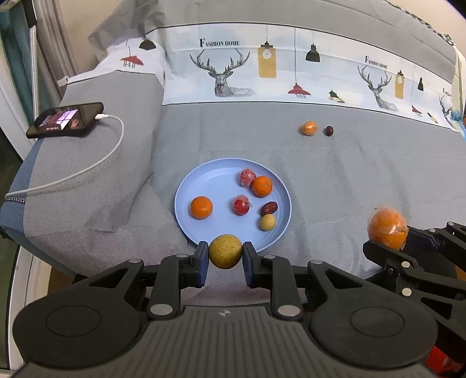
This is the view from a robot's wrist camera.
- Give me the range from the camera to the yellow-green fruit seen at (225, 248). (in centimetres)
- 13.3 centimetres
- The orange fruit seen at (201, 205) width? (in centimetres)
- 3.7 centimetres
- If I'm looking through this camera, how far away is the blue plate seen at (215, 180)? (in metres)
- 0.409 metres
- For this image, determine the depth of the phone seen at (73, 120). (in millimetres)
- 272 millimetres
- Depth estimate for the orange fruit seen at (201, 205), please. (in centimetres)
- 34.8 centimetres
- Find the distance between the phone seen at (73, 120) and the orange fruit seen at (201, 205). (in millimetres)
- 261 millimetres
